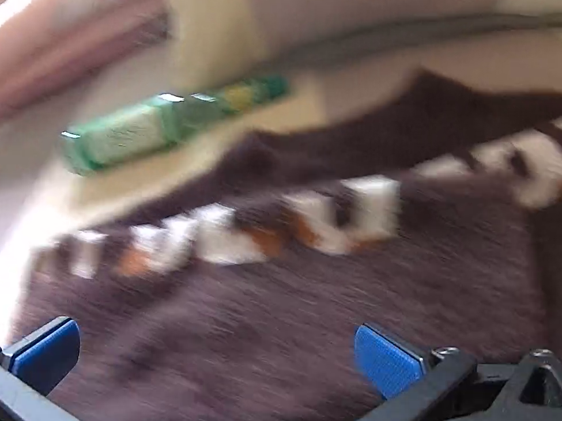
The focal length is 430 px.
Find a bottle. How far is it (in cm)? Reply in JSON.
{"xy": [152, 125], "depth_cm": 41.2}
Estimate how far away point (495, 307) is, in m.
0.157
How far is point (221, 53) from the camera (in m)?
0.410
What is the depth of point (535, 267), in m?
0.159
